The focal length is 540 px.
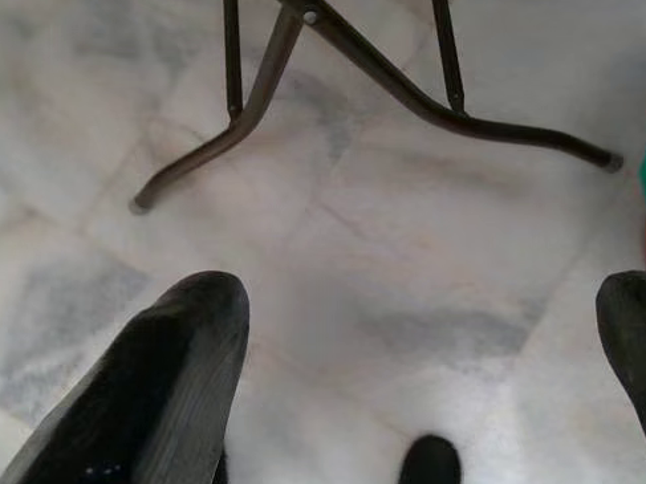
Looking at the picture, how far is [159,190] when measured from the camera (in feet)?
2.280

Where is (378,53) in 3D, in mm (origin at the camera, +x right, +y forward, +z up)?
(48, 465, 161)

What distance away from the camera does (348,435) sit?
62.9 centimetres

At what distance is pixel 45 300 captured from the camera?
2.481ft

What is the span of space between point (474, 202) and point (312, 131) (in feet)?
0.780

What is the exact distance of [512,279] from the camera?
25.28 inches

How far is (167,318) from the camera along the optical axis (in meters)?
0.075

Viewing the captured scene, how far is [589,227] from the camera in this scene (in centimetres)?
64.4

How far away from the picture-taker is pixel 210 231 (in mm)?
735

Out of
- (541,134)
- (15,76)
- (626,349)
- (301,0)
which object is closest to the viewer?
(626,349)

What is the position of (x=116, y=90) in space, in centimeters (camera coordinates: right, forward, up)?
(-31.6, 84.6, 23.0)

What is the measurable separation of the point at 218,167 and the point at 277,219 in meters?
0.121

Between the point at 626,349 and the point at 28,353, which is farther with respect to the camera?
the point at 28,353

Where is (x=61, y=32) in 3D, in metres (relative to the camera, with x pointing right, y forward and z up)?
(-0.419, 0.893, 0.336)

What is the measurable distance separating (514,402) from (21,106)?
845mm

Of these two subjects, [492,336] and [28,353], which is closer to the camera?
[492,336]

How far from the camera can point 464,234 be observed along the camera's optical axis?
0.667 meters

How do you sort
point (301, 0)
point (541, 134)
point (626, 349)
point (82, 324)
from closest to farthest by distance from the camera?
point (626, 349)
point (301, 0)
point (541, 134)
point (82, 324)

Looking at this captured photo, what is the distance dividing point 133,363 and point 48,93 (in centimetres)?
93.7

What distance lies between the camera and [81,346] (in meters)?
0.725

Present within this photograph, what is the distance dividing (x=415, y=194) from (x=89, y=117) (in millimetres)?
515

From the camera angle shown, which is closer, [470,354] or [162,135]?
[470,354]

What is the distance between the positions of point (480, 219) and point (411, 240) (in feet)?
0.295
